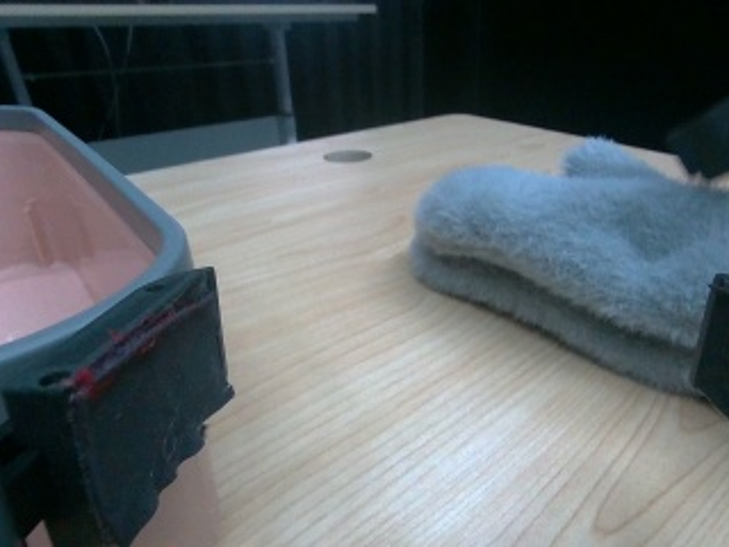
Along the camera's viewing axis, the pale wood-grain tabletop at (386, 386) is 19.8 centimetres out.
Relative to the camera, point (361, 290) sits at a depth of 26.7 centimetres.
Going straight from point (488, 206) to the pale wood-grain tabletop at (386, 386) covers 9.3 centimetres.
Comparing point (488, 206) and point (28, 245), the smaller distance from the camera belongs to point (488, 206).
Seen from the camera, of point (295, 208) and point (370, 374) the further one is point (295, 208).
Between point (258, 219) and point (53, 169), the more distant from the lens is point (258, 219).
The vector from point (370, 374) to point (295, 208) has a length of 20.7 centimetres.
